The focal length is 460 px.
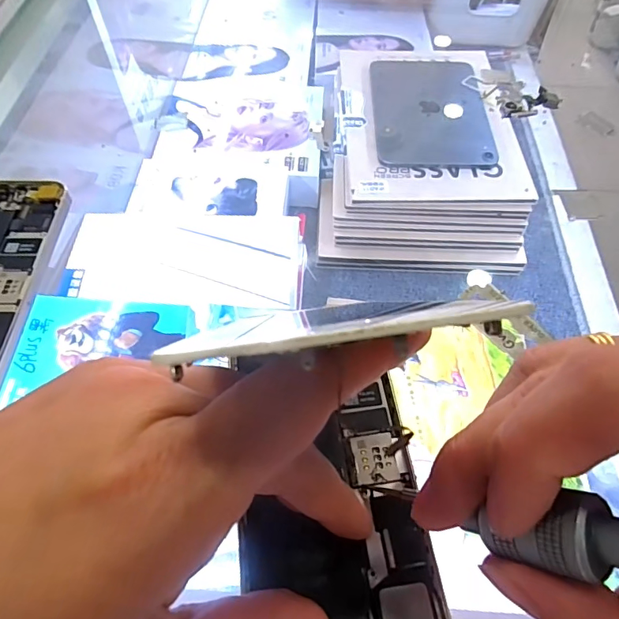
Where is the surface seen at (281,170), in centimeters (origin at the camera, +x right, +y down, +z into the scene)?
(-3.3, -16.6, 54.5)

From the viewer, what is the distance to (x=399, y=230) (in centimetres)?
52.0

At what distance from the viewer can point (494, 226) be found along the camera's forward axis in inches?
20.10

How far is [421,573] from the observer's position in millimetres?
138

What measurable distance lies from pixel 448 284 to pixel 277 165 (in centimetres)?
24.7

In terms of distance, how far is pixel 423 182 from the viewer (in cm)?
49.8

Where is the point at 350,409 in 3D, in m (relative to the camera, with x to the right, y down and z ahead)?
(0.015, 0.036, 0.165)

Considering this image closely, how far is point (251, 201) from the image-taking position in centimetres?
50.4

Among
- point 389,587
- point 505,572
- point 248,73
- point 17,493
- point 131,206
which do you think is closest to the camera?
point 17,493

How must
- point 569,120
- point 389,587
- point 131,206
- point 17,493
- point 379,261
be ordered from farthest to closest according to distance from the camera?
point 569,120, point 379,261, point 131,206, point 389,587, point 17,493

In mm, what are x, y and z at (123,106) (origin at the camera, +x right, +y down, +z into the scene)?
(-248, -271, 612)

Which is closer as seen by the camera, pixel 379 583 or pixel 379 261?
pixel 379 583

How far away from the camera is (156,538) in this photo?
2.92 inches

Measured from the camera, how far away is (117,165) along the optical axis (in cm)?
53.0

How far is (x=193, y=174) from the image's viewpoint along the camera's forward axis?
0.529 meters

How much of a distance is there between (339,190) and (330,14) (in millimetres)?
414

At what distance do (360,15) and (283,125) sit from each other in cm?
31.5

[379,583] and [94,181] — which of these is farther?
[94,181]

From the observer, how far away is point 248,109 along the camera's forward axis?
0.609 m

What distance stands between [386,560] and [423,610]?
1.6 cm

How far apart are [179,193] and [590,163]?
202.8 cm

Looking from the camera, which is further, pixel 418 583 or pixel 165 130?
pixel 165 130

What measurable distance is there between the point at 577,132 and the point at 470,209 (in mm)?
1901
